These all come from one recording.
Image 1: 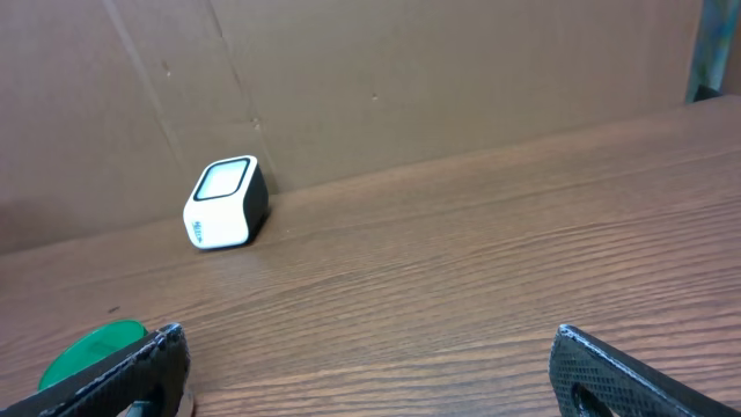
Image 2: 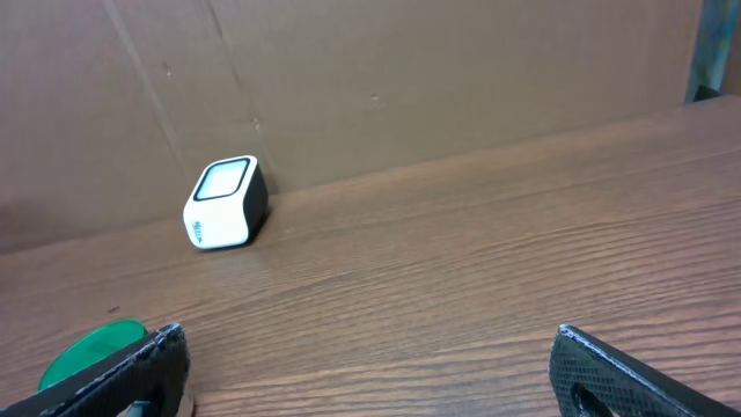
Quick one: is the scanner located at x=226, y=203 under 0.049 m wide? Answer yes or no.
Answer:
No
